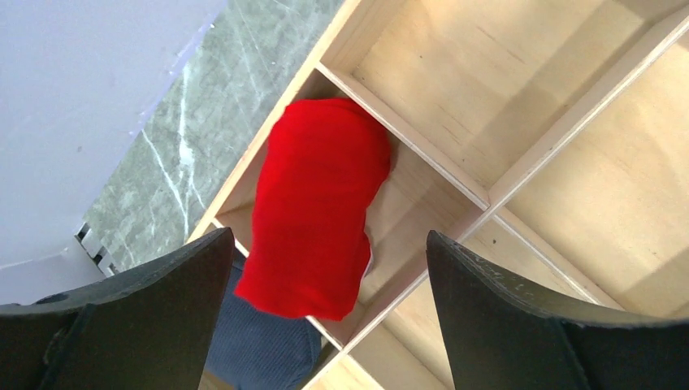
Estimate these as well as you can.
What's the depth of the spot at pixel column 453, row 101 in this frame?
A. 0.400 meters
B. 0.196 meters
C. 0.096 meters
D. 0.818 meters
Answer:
B
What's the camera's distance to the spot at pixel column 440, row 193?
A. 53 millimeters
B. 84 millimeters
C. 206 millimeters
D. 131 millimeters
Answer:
C
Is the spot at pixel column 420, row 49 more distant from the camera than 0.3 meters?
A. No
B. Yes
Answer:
A
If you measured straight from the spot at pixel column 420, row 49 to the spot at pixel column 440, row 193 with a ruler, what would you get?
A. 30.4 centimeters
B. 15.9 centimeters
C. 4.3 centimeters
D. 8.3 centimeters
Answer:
D
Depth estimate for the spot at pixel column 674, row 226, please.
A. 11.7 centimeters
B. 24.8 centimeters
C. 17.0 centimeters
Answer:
C
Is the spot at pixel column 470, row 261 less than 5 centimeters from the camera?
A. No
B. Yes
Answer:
A
